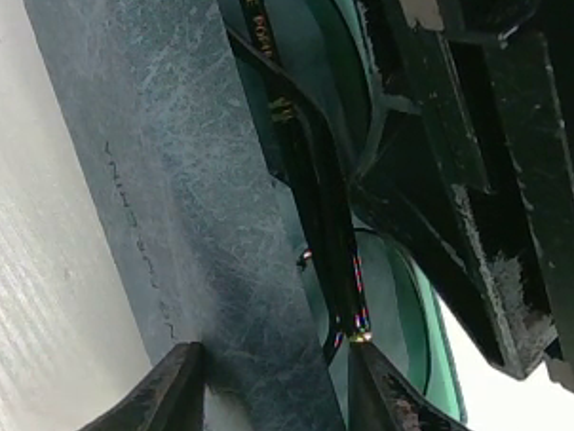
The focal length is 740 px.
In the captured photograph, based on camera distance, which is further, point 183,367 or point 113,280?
point 113,280

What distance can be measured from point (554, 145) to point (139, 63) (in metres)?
0.07

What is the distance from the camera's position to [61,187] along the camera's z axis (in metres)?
0.20

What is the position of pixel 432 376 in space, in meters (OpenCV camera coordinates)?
(0.042, 0.047, 0.214)

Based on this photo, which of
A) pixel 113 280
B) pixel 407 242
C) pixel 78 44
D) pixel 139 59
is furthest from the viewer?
pixel 113 280

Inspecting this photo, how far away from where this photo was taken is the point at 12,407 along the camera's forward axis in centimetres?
20.1

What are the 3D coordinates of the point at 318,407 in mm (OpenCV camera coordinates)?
(6, 35, 135)

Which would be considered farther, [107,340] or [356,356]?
[107,340]

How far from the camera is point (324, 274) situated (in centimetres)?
18.6

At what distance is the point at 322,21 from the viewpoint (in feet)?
0.66

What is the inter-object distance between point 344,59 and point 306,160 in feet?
0.12

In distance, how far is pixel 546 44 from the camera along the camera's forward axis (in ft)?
0.30

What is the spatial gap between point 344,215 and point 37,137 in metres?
0.08

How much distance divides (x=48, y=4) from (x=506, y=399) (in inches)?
7.18

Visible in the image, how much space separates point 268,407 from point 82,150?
0.07 m

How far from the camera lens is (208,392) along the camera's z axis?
0.478ft

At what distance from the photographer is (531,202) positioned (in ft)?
0.37

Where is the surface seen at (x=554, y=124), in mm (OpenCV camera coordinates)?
(35, -12, 98)

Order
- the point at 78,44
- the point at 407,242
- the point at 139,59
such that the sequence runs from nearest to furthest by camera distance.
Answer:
the point at 139,59 → the point at 78,44 → the point at 407,242

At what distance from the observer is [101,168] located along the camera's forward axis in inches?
6.23

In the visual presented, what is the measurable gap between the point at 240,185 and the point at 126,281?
62 millimetres

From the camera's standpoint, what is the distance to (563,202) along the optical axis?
106 mm
